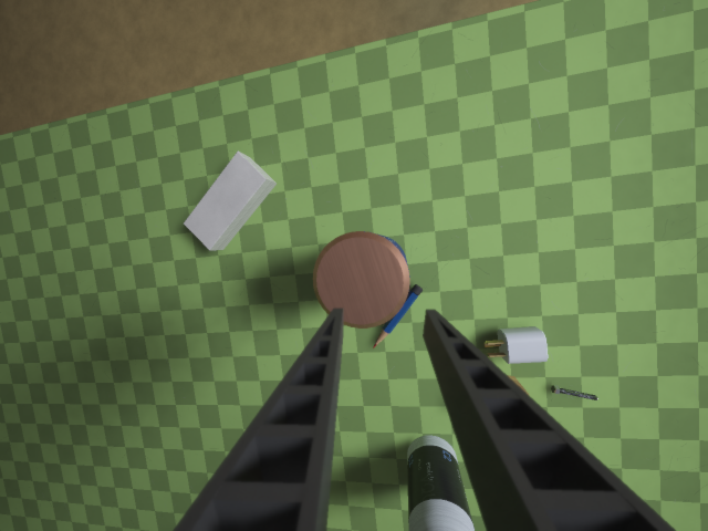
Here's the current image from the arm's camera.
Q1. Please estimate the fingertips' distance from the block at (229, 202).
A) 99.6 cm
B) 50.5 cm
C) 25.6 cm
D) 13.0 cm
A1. C)

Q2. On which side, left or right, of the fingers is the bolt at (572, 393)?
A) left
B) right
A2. B)

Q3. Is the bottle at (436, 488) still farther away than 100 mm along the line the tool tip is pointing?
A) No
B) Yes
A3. A)

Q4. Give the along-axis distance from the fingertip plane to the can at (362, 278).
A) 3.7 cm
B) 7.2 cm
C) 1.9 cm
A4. B)

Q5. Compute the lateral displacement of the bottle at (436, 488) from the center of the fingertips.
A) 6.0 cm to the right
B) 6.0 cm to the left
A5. A)

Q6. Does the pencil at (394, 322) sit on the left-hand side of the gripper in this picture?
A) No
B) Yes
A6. A)

